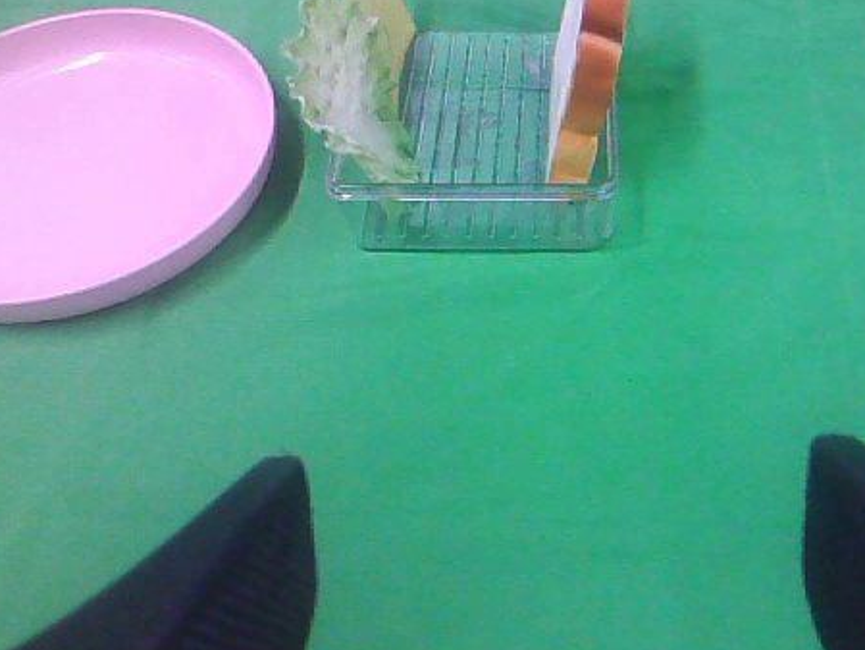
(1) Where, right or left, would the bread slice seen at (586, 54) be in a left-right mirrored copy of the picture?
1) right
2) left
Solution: 2
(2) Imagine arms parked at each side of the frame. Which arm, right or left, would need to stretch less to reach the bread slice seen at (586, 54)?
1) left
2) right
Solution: 2
